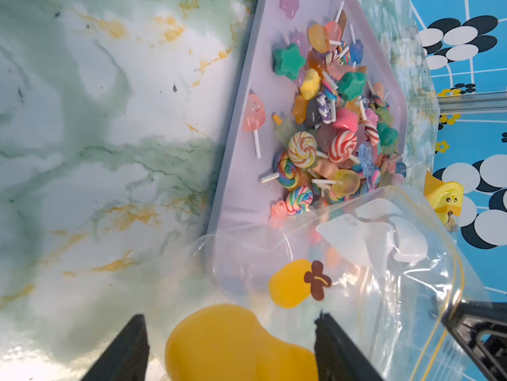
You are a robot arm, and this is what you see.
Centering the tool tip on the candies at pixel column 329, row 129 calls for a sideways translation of 3.4 inches right.
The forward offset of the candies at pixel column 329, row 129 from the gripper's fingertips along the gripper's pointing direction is 6.4 inches.
